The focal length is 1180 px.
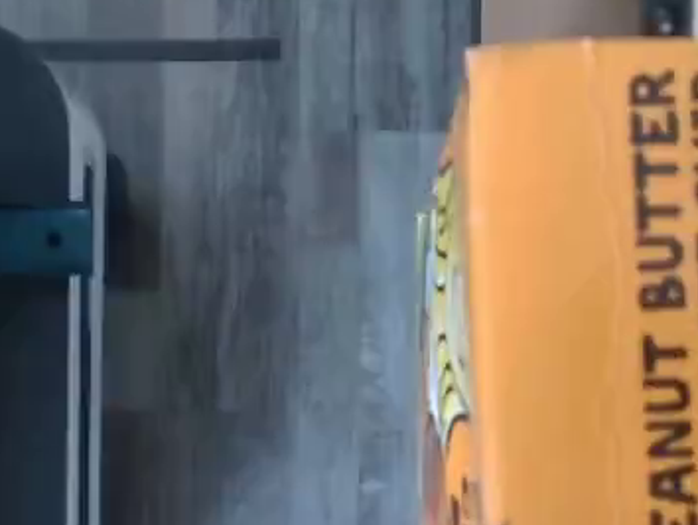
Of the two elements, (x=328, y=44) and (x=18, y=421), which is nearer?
(x=18, y=421)

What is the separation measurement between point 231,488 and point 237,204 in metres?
0.248

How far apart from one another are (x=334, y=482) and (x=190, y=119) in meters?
0.343

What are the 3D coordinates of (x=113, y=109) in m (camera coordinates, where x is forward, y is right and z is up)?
(1.068, -0.207, 0.134)

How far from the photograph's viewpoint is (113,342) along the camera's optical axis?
3.420 feet

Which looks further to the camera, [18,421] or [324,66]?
[324,66]

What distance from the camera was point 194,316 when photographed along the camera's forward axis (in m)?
1.044

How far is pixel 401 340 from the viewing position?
1038 millimetres

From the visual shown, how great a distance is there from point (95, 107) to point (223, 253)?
172mm

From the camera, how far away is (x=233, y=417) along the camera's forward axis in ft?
3.385

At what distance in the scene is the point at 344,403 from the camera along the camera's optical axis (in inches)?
40.61

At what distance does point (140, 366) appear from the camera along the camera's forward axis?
103.9cm

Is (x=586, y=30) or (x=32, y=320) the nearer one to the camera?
(x=32, y=320)

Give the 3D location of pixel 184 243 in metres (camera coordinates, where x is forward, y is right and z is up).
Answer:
(1.051, -0.145, 0.016)

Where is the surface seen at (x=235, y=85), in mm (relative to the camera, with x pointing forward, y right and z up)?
(1067, -100, 156)

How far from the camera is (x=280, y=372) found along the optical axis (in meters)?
1.036

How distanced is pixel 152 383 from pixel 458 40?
1.333 feet

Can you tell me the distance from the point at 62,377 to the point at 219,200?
0.367 metres

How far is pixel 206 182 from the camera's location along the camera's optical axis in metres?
1.057

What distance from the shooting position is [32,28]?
1080 millimetres

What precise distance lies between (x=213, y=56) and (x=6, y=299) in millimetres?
416
